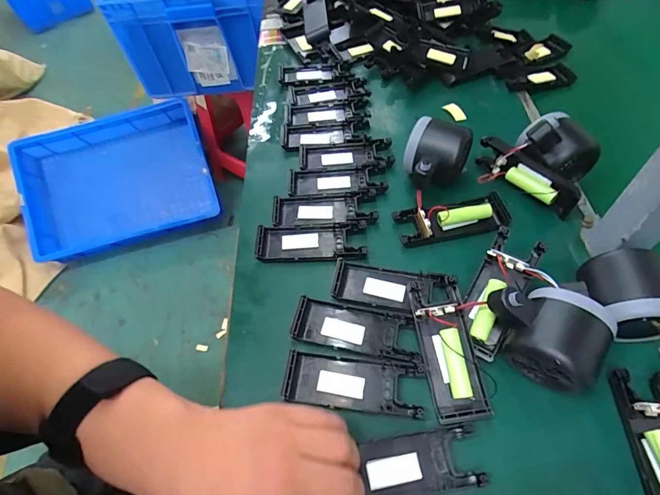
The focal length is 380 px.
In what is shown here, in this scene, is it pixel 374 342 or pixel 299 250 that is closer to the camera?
pixel 374 342

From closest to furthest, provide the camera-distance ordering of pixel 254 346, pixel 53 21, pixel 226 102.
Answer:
pixel 254 346, pixel 226 102, pixel 53 21

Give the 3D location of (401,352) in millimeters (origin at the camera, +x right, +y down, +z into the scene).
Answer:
(55, 82, 300)

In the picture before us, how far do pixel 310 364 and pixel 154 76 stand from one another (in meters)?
0.921

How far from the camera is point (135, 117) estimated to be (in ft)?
4.152

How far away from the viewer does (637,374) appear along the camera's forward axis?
0.910 feet

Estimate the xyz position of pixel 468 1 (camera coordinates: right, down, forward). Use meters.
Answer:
(0.202, -0.360, 0.563)

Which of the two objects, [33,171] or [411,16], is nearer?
[411,16]

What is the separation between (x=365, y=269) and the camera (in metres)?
0.350

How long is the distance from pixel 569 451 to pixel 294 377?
19.5 centimetres

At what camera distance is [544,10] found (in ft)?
2.282

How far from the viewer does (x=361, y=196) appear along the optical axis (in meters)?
0.396

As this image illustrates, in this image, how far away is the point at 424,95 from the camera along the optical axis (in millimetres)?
500

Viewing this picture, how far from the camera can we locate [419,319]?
30.2 centimetres

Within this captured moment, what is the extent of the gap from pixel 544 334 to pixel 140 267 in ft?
4.229

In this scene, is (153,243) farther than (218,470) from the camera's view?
Yes

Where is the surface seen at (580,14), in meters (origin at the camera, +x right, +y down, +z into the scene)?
(0.450, -0.418, 0.692)

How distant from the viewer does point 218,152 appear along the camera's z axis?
53.35 inches

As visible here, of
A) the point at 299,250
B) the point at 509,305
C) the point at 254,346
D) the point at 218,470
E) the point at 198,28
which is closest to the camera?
the point at 218,470

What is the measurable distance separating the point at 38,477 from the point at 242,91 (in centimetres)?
91.5

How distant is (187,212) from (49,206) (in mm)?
436

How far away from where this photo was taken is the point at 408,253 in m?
0.373

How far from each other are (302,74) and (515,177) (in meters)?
0.323
